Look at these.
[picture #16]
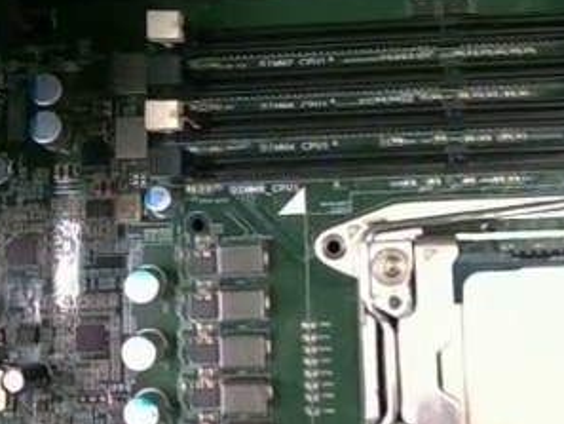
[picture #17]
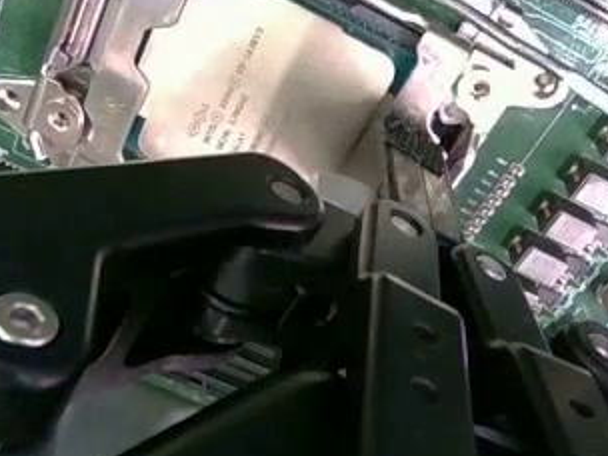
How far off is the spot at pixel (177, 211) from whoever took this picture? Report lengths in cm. 9.9 cm
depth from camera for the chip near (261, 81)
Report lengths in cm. 14.9 cm
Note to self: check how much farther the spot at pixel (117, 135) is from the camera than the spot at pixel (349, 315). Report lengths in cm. 6.2 cm
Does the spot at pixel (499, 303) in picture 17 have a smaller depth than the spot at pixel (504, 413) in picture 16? yes
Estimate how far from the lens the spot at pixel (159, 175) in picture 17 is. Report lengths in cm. 10.4 cm
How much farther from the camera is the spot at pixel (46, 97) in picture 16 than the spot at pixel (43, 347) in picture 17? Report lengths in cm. 10.3 cm
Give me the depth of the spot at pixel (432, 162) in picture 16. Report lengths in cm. 17.6 cm
